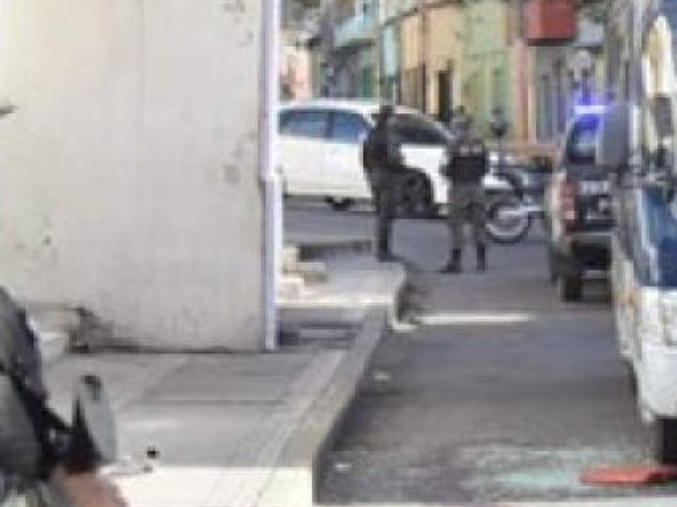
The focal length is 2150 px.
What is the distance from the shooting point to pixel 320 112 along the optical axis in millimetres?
35501

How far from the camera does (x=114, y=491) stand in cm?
331

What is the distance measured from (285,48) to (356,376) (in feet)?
104

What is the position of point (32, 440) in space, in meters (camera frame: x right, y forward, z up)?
(-0.46, 3.32, -0.29)

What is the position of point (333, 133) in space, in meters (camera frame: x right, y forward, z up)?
(-0.08, 35.52, 1.98)

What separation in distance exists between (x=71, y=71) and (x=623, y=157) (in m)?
5.41

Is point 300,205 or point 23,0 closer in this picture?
point 23,0

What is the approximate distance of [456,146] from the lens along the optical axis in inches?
1001

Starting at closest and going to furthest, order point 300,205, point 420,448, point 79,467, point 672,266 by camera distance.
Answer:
point 79,467, point 672,266, point 420,448, point 300,205

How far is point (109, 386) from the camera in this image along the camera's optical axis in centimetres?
1342

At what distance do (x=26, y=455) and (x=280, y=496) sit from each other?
6.02 metres

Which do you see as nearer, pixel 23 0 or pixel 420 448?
pixel 420 448

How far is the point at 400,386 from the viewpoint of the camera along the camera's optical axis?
1496 centimetres

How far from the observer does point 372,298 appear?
19.7m

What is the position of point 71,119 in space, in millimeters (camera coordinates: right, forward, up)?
(-1875, 15324, 947)

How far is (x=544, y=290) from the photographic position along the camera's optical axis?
2263 centimetres

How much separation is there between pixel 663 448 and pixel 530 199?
19.8 meters

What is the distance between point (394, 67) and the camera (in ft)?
245

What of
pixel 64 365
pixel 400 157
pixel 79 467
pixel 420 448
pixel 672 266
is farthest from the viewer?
pixel 400 157

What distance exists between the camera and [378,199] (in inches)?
977

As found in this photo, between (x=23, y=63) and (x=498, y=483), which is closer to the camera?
(x=498, y=483)

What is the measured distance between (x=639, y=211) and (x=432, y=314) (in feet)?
32.0

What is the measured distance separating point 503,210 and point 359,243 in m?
3.32
